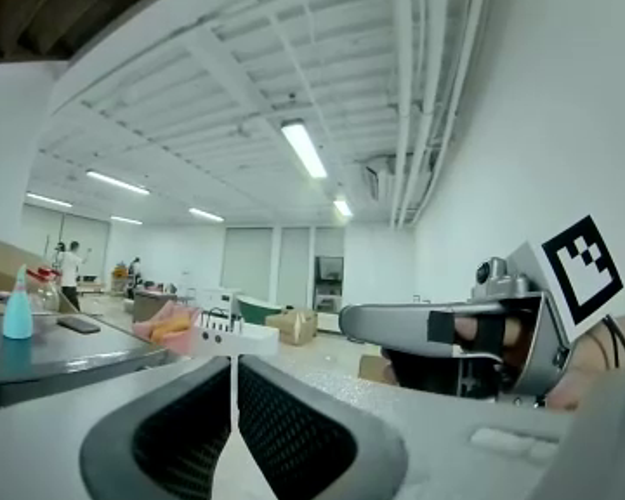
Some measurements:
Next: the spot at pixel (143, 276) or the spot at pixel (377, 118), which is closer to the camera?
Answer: Going with the spot at pixel (377, 118).
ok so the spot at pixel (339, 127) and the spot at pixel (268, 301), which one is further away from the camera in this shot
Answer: I think the spot at pixel (268, 301).
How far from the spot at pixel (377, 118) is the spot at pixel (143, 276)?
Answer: Around 5.76 m.
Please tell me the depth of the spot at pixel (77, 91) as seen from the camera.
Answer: Estimated at 1.30 m.
